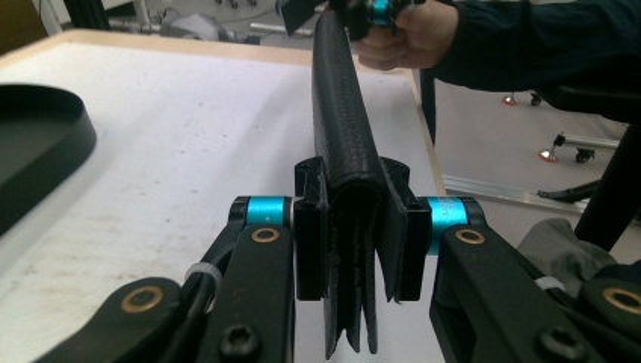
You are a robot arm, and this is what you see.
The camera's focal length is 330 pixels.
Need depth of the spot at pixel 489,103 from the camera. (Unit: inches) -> 77.0
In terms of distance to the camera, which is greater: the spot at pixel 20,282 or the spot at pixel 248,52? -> spot at pixel 248,52
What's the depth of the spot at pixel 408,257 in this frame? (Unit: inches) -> 3.2
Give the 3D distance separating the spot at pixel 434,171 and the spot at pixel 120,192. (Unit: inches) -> 10.2
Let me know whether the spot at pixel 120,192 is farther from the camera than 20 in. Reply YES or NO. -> NO
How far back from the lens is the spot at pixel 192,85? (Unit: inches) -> 15.3
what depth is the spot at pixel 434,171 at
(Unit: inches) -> 11.5
